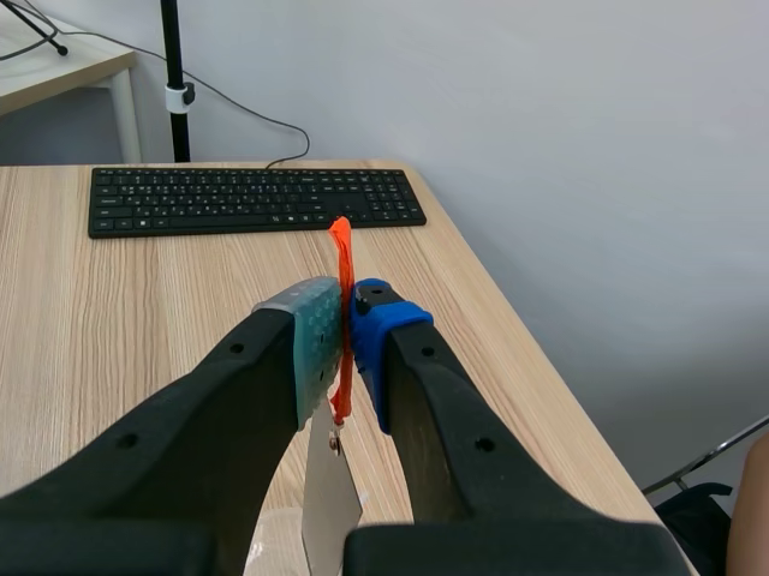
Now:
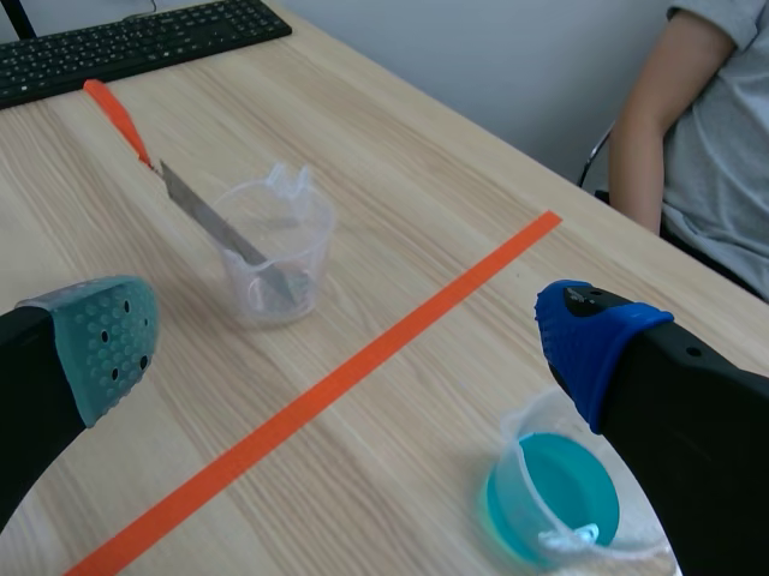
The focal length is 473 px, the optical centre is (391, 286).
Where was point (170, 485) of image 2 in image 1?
out of view
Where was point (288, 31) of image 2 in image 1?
[422, 223]
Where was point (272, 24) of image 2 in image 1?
[408, 211]
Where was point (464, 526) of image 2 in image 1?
out of view
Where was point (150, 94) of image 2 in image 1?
[255, 261]
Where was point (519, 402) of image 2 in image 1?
out of view
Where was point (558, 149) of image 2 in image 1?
[674, 407]
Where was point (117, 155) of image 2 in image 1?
[188, 334]
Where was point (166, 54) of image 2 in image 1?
[290, 218]
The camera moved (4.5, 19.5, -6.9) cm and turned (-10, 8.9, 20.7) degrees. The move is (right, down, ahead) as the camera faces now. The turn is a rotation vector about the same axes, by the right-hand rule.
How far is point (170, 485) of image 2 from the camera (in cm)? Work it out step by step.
Same point in image 1: out of view, so can't triangulate
Estimated depth: about 31.0 cm
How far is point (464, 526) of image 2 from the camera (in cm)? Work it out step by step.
Same point in image 1: out of view, so can't triangulate
Estimated depth: about 31.3 cm
